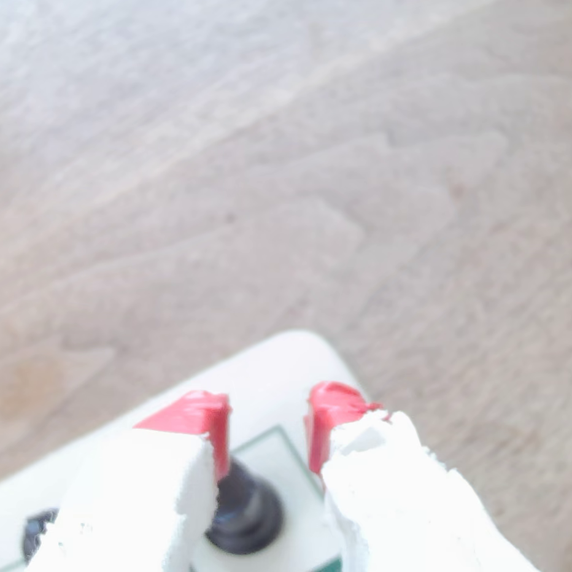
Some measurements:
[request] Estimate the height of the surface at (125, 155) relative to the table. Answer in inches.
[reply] 0.0 inches
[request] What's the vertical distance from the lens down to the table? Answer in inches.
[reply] 7.4 inches
